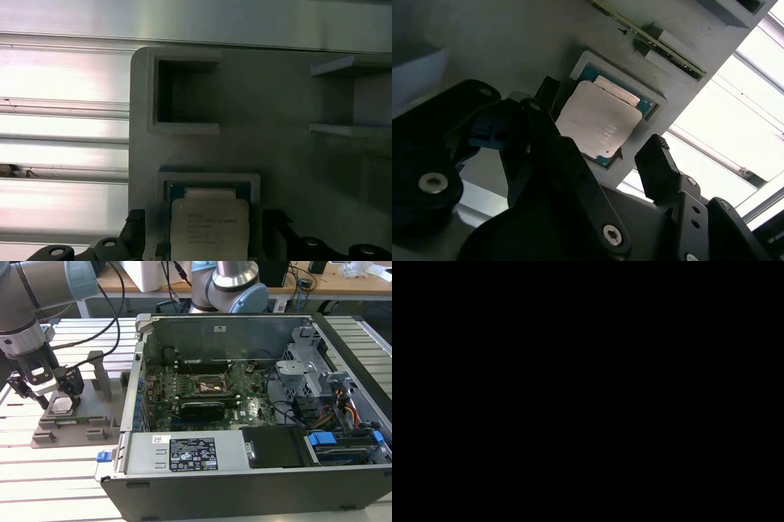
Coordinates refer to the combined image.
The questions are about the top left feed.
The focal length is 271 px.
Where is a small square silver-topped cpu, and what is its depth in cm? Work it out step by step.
Pixel: (209, 225)
Edges: (170, 230), (249, 230)
Span in pixels = 249 - 170 = 79 px
Real span ≈ 4.3 cm
Distance = focal length * real span / span in pixels = 271 * 4.3 / 79 = 14.8 cm
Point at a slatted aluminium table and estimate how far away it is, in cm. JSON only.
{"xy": [51, 75], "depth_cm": 16.3}
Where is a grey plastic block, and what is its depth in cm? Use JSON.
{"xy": [278, 96], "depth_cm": 15.9}
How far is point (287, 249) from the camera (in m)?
0.119
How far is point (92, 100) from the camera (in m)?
0.163
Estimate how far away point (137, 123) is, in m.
0.158
